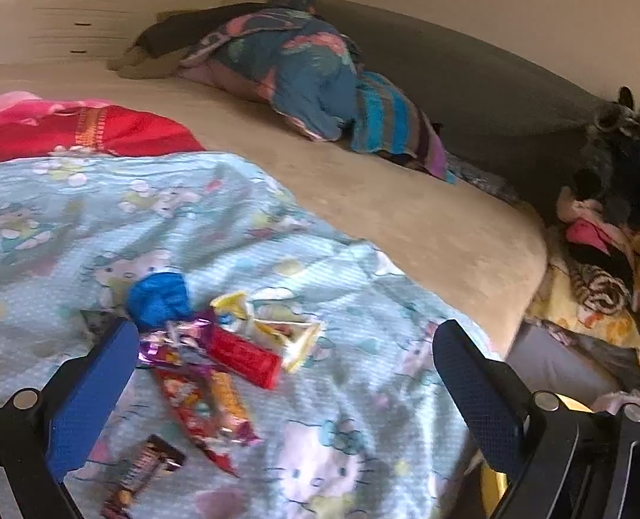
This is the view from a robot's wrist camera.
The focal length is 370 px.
How far from the camera would you say the yellow-white packet at (283, 325) is? I need it in cm. Round it.
36 cm
Find the distance between the beige bed at (378, 189) and the camera. I need it in cm. Round it.
90 cm
For my depth test, please say which of the red tube wrapper at (245, 358) and the red blanket at (52, 130) is the farther object.
the red blanket
I need the actual distance from the red tube wrapper at (245, 358) to point (519, 130), not the on-screen one. I need it in cm. Round it.
153 cm
The red snack packet at (200, 402) vs the dark bar wrapper at (141, 479): is the first one nearer the camera? (yes/no)
no
Depth of point (226, 118) from the viewer? I need it in cm. Round it.
103 cm
